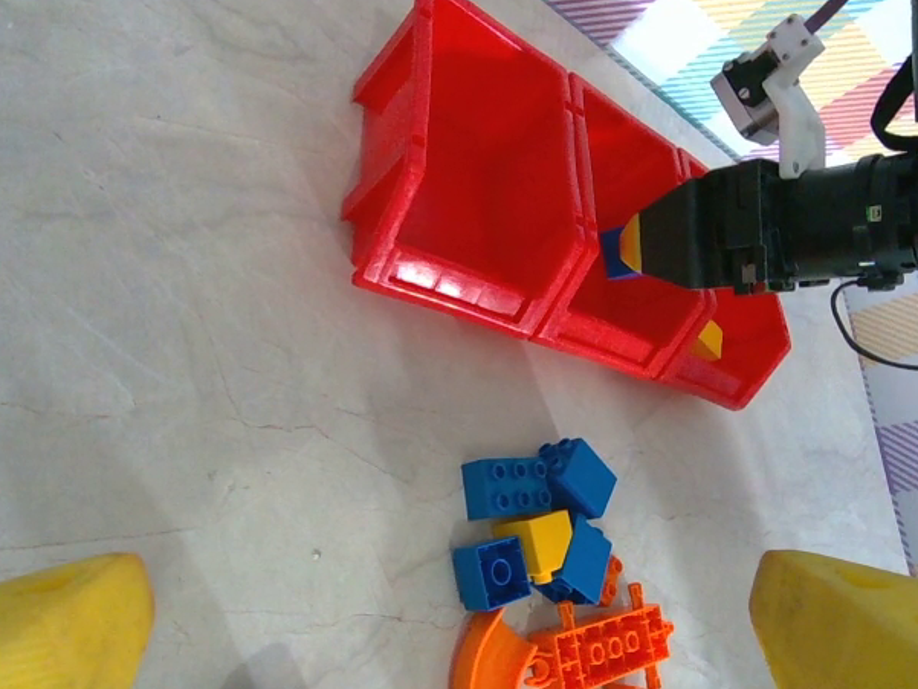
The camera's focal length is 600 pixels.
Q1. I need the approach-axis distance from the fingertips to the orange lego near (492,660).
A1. 13.5 centimeters

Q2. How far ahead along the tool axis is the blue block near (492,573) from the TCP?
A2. 15.9 centimeters

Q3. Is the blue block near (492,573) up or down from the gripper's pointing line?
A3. Down

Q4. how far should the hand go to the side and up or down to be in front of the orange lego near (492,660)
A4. Right: 2.4 centimeters and down: 19.7 centimeters

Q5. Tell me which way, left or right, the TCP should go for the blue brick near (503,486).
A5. Right

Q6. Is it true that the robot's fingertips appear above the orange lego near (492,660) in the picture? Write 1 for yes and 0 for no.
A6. 1

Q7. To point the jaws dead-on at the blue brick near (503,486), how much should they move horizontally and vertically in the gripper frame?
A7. Right: 3.2 centimeters and down: 13.8 centimeters

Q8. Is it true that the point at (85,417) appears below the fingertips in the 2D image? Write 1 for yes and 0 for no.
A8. 0

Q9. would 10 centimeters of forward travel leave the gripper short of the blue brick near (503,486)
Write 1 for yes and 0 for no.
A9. 1

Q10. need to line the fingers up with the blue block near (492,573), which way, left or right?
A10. Right

